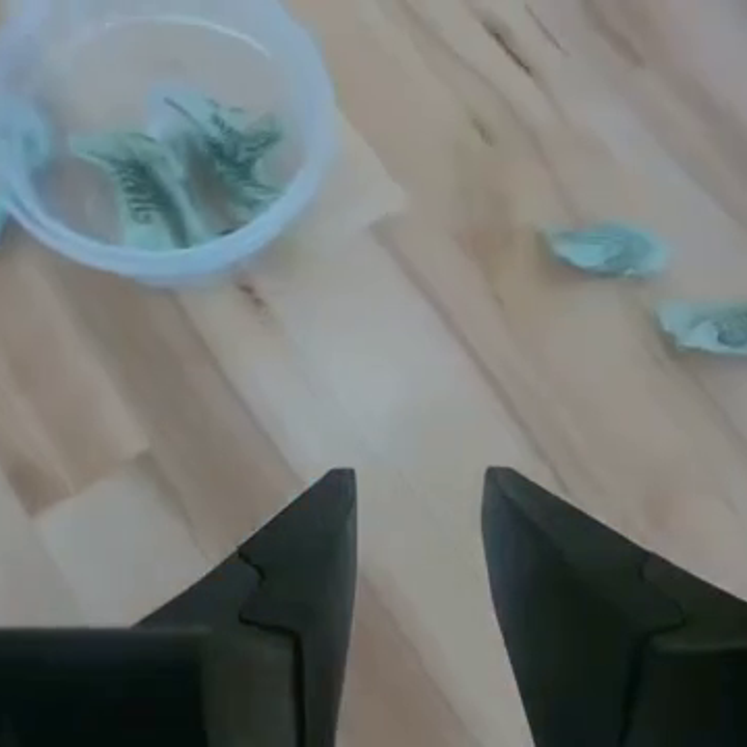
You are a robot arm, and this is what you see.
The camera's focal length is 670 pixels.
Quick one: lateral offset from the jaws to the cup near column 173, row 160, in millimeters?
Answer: The left-right offset of the cup near column 173, row 160 with respect to the end effector is 76 mm left.
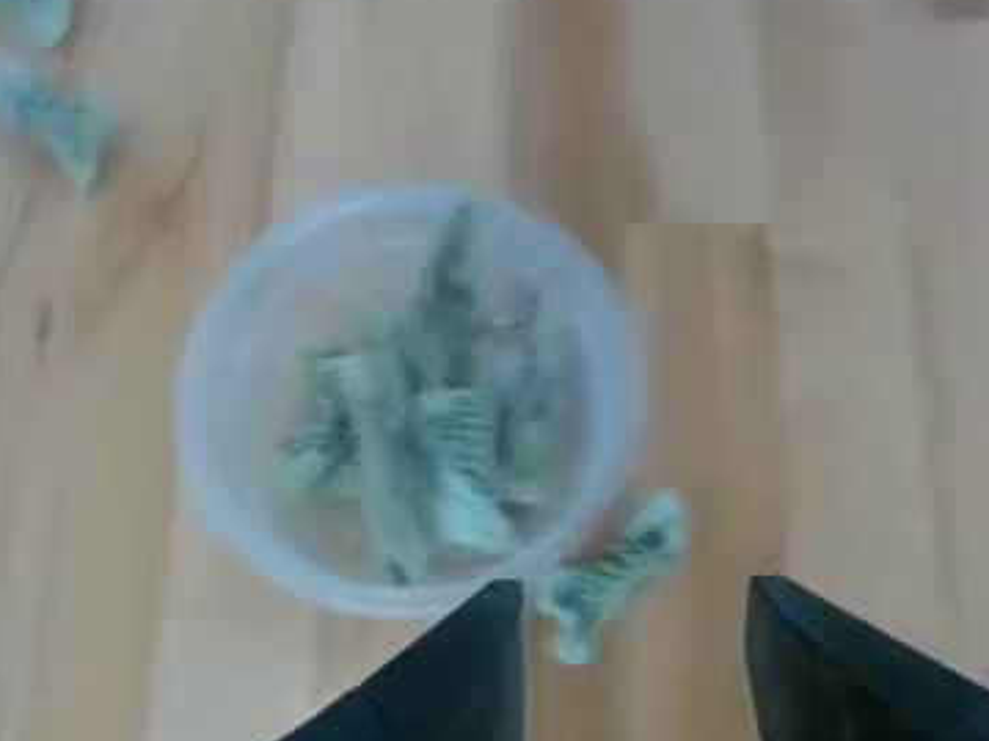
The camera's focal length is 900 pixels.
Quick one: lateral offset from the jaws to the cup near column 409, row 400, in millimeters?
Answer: The left-right offset of the cup near column 409, row 400 with respect to the end effector is 53 mm left.
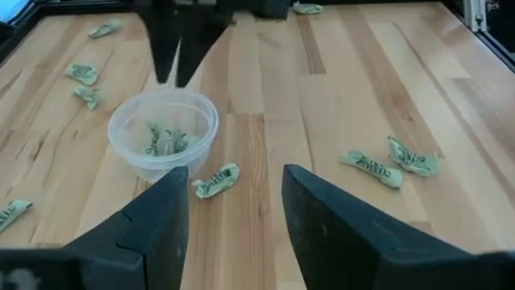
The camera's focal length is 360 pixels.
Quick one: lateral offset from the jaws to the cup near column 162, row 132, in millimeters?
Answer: The left-right offset of the cup near column 162, row 132 with respect to the end effector is 59 mm left.
